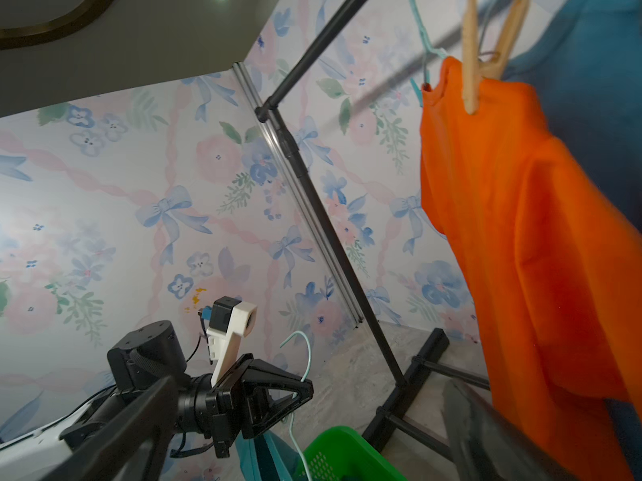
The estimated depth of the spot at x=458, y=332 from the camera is 755 mm.
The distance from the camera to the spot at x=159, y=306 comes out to 698 mm.
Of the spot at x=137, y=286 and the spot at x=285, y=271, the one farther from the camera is the spot at x=285, y=271.
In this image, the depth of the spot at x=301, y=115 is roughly 802 mm.
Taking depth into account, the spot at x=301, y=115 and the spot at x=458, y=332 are 731 mm apart.
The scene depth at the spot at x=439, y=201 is 460 mm.
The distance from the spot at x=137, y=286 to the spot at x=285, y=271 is 430 mm.
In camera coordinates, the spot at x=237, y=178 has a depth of 850 mm.
